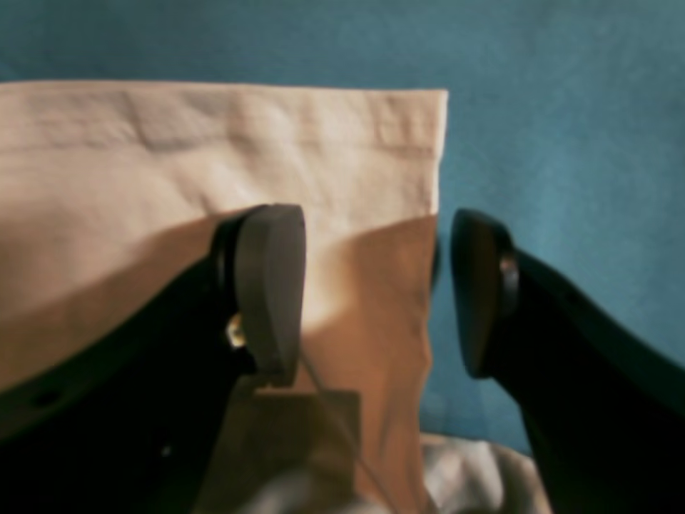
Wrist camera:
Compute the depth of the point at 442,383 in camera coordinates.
It's roughly 12.4 cm from the lens.
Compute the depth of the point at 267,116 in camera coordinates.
It's roughly 11.4 cm from the lens.
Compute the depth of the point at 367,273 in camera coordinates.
It's roughly 11.9 cm from the lens.
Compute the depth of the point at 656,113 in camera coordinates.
It's roughly 10.5 cm from the lens.
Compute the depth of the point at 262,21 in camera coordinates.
It's roughly 11.1 cm from the lens.
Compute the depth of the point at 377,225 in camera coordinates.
It's roughly 11.7 cm from the lens.
